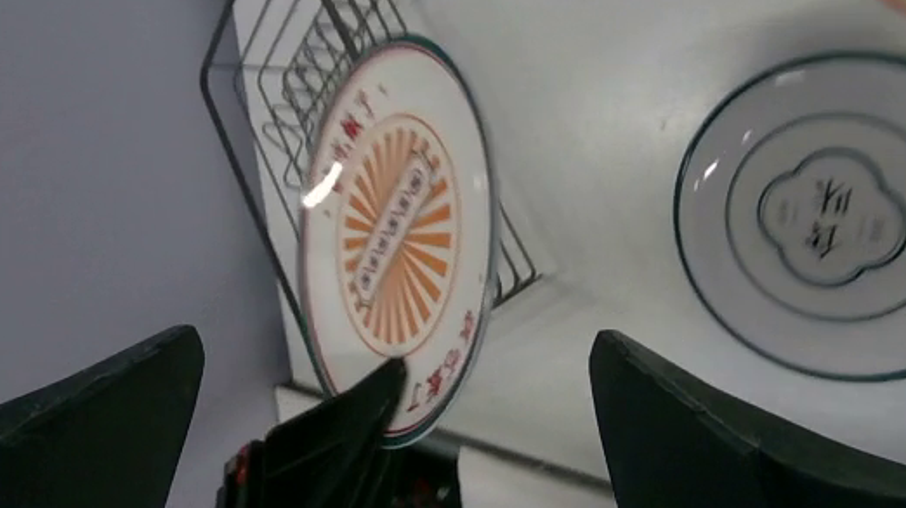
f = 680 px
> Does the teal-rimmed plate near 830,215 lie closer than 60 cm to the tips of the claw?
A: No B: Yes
B
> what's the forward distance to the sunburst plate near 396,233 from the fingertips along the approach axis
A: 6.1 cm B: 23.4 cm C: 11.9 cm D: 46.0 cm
C
